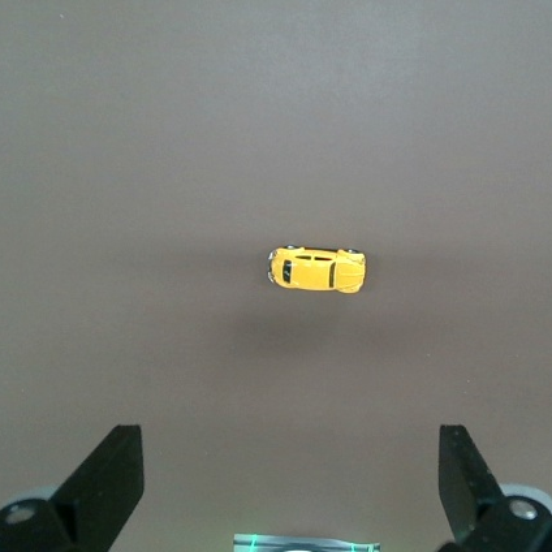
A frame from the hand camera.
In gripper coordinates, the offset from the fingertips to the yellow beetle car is 0.2 centimeters right, 0.1 centimeters up and 39.2 centimeters forward.
